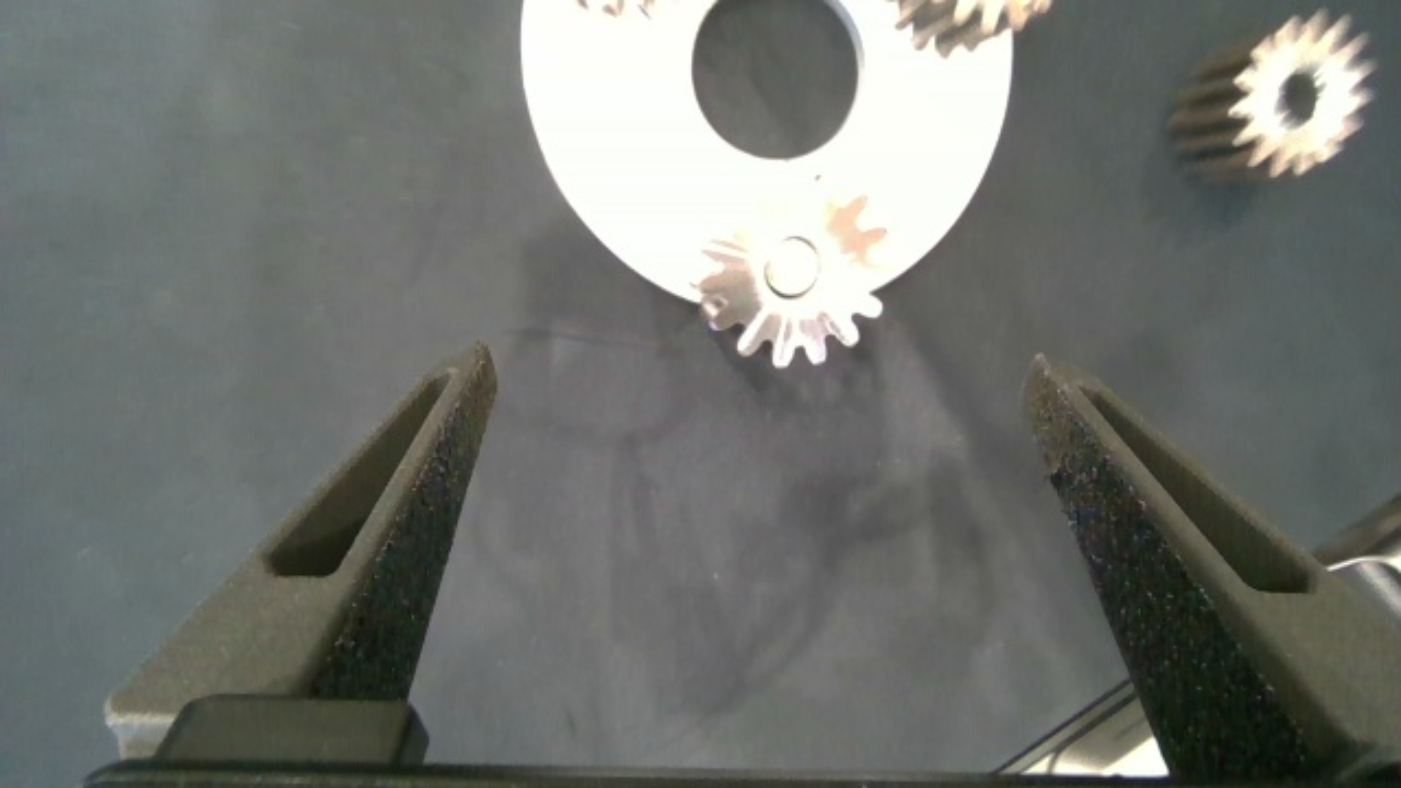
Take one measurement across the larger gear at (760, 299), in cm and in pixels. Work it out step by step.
Physical span ≈ 4.3 cm
Endpoints: (705, 315), (859, 272)
Apparent span = sqrt((859 - 705)^2 + (315 - 272)^2) = 160 px
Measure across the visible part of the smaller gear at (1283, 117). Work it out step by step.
Physical span ≈ 4.2 cm
Endpoints: (1248, 47), (1309, 169)
Apparent span = sqrt((1309 - 1248)^2 + (169 - 47)^2) = 136 px
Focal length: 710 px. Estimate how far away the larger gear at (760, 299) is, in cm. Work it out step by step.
Depth = focal length * physical span / apparent span = 710 * 4.3 / 160 = 19.1 cm
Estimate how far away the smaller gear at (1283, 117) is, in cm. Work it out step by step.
Depth = focal length * physical span / apparent span = 710 * 4.2 / 136 = 21.9 cm
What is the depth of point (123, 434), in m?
0.20
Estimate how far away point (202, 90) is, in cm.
18.8
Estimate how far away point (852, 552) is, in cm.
24.6
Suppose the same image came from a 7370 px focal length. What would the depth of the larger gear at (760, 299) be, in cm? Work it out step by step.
Depth = focal length * physical span / apparent span = 7370 * 4.3 / 160 = 198.1 cm
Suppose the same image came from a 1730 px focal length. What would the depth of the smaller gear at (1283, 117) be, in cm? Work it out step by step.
Depth = focal length * physical span / apparent span = 1730 * 4.2 / 136 = 53.4 cm
